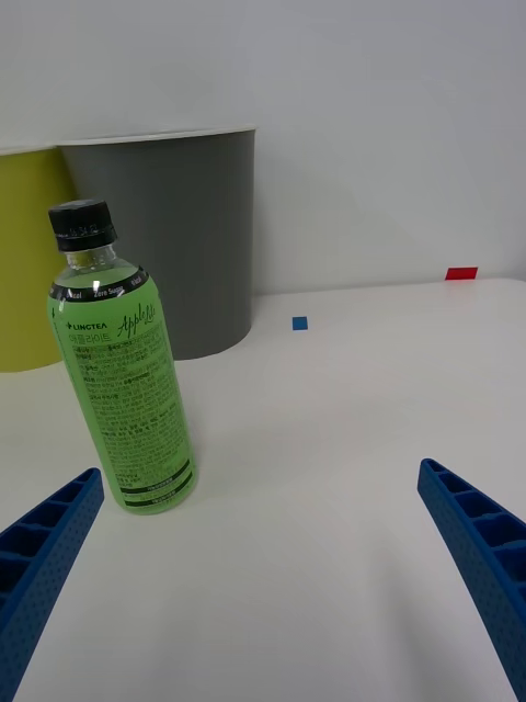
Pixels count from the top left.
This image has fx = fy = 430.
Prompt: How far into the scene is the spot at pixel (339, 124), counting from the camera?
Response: I'd say 53.3 cm.

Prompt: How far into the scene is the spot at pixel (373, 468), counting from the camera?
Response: I'd say 32.2 cm.

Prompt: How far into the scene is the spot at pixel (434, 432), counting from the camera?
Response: I'd say 35.1 cm.

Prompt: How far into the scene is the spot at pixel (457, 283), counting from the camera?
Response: I'd say 62.9 cm.

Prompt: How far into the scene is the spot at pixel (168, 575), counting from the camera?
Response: I'd say 25.8 cm.

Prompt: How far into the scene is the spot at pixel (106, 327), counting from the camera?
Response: I'd say 22.8 cm.

